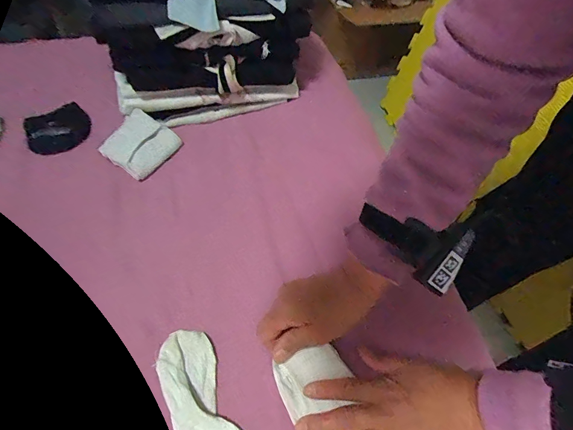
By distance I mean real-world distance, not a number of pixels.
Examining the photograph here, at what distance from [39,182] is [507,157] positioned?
0.578 metres

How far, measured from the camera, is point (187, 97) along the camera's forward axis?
0.531 metres

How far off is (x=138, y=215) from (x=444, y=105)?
467mm

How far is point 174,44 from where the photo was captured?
464mm

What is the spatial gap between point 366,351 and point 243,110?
39.7cm

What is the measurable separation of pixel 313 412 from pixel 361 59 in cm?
112.1

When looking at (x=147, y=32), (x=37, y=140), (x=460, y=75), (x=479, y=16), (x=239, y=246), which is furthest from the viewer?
(x=239, y=246)

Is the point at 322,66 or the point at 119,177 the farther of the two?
the point at 322,66

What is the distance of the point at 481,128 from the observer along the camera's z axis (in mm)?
292

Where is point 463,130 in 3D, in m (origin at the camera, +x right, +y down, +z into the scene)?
(0.143, -0.068, 0.295)

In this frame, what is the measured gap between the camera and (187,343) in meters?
0.368

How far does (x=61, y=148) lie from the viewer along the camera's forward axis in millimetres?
522

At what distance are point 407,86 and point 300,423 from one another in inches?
44.50

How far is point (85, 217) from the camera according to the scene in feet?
1.786

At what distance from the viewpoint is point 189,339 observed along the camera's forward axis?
37.0 centimetres

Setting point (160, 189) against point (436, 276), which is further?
point (160, 189)

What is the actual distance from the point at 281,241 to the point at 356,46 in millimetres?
787

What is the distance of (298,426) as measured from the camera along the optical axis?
350 millimetres

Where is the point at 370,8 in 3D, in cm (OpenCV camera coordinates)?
(26.2, -64.0, 113.5)

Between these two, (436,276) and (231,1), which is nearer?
(436,276)

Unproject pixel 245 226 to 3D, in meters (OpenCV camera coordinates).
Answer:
(-0.075, 0.022, 0.675)

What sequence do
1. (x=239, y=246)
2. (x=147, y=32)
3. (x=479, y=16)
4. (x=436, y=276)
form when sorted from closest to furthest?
(x=479, y=16)
(x=436, y=276)
(x=147, y=32)
(x=239, y=246)

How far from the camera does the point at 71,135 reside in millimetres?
522
